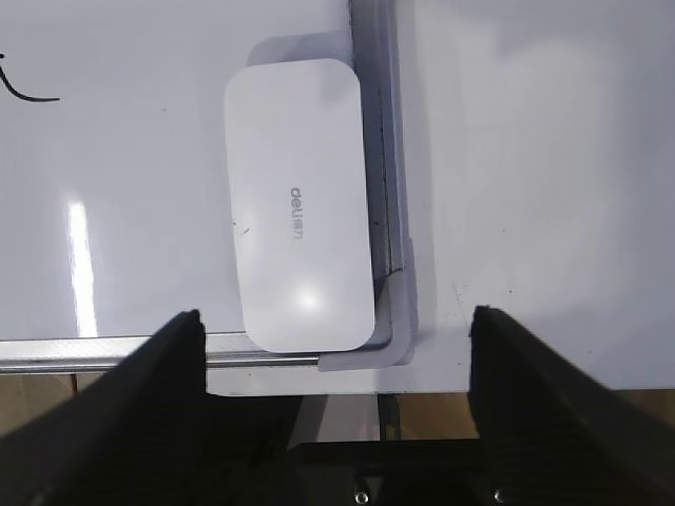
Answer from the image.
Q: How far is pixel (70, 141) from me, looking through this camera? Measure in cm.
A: 26.1 cm
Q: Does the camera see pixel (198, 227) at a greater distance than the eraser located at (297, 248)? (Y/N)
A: Y
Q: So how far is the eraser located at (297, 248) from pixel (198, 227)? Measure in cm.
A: 6.4 cm
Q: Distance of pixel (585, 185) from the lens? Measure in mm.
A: 249 mm
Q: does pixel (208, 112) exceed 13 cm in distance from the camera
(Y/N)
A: Y
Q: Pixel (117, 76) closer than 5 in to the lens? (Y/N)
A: N
